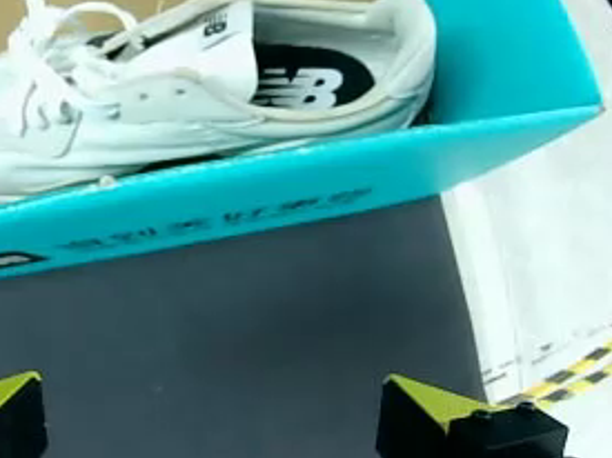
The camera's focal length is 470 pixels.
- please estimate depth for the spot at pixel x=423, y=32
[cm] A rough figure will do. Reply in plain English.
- The spot at pixel x=423, y=32 is at a depth of 19 cm.
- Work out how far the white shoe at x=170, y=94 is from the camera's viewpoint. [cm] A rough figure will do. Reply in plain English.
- In camera coordinates, the white shoe at x=170, y=94 has a depth of 17 cm.
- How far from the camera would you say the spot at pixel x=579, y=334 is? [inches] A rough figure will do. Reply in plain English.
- Seen from the camera, the spot at pixel x=579, y=334 lies at a depth of 48 in.
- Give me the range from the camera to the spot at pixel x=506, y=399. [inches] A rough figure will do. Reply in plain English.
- From where the picture was taken, the spot at pixel x=506, y=399 is about 45 in away.
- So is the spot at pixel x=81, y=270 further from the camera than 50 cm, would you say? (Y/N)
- N.
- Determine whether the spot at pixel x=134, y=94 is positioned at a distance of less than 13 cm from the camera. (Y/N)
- N.
